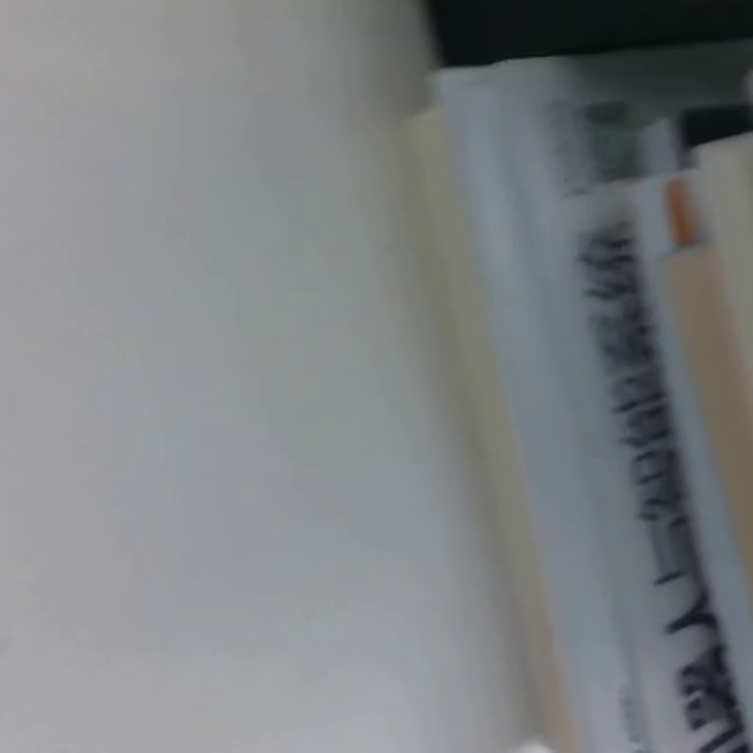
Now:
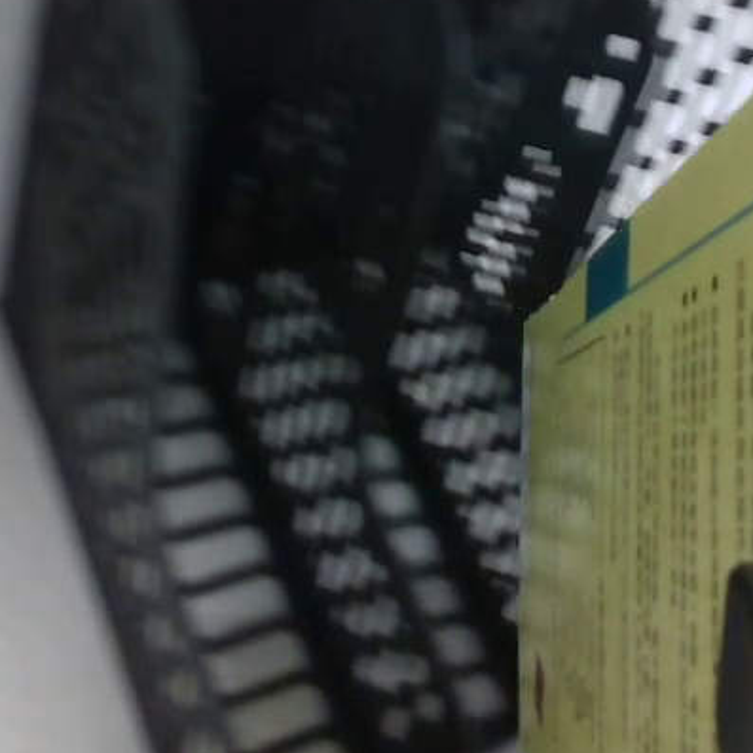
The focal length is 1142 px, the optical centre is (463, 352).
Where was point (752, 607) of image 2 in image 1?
on the gripper
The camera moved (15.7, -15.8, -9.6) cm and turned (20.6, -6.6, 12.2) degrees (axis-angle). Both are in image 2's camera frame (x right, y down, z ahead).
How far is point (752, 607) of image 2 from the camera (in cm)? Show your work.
Match in image 1: it moves with the camera, so can't triangulate
Depth by eye ≈ 10.1 cm
